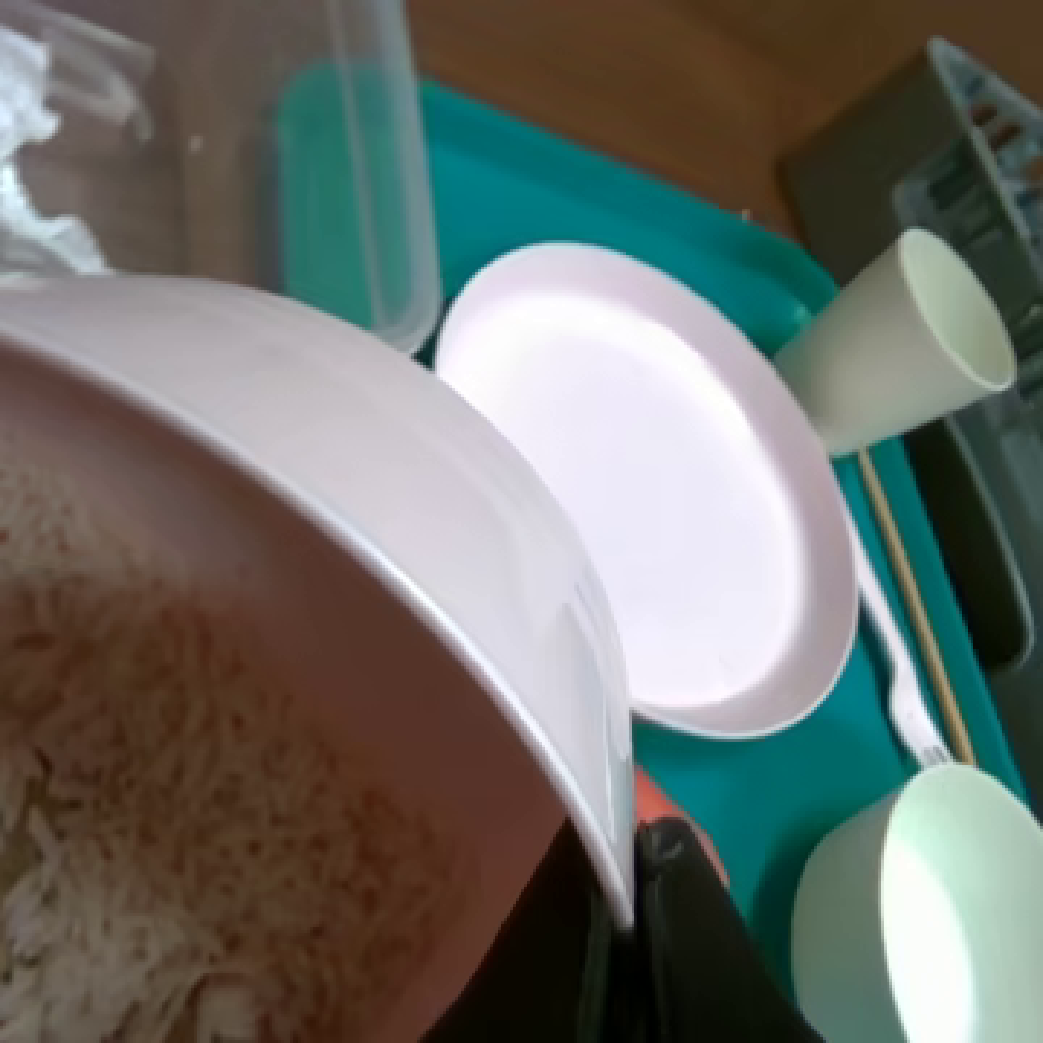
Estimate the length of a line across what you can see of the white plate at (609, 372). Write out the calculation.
True span: about 18.6 cm
Opposite edges: (535, 247), (807, 712)
Span in the image = sqrt((807 - 535)^2 + (712 - 247)^2) = 539 px
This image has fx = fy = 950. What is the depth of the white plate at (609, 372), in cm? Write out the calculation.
Depth = focal length * true span / span in the image = 950 * 18.6 / 539 = 32.8 cm
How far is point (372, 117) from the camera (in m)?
0.20
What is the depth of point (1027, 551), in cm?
43.6
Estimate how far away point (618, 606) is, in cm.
30.7
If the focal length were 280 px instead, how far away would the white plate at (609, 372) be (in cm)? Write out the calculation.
Depth = focal length * true span / span in the image = 280 * 18.6 / 539 = 9.7 cm
